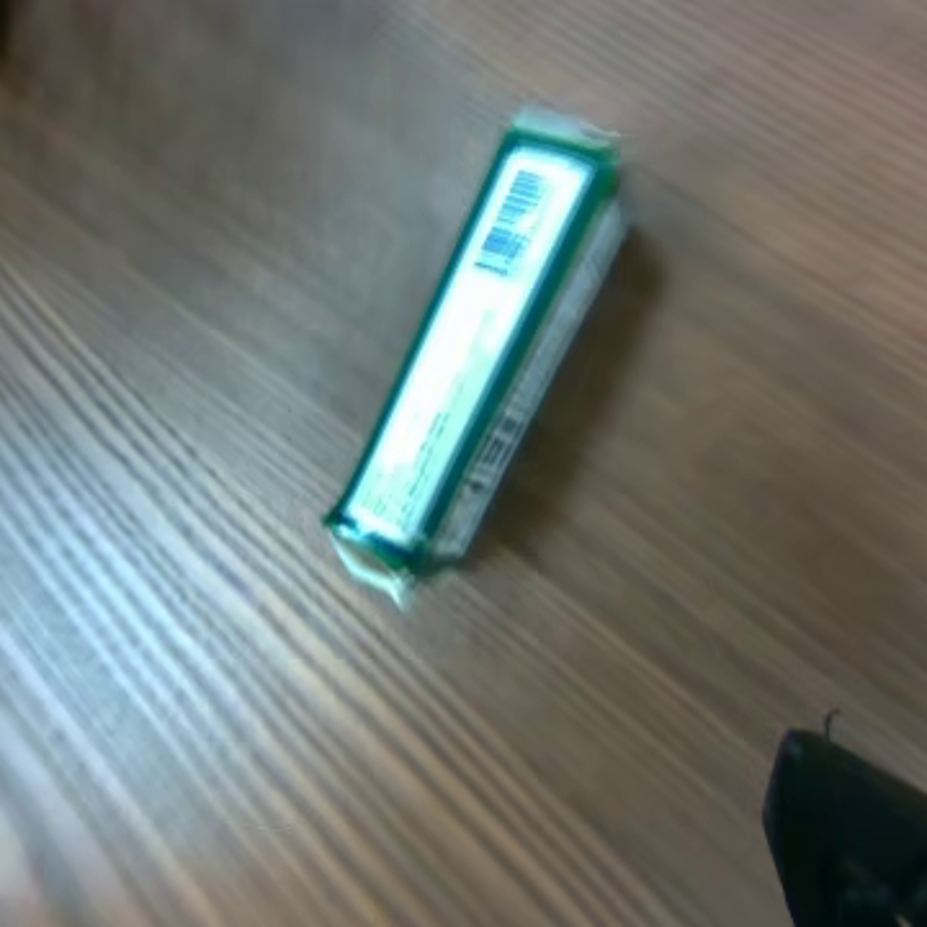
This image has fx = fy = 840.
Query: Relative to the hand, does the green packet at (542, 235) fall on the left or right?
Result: right
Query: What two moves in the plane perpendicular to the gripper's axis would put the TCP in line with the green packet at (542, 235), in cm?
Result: 3.5 centimetres to the right and 4.3 centimetres up
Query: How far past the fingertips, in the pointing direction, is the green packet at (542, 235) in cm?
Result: approx. 9.9 centimetres
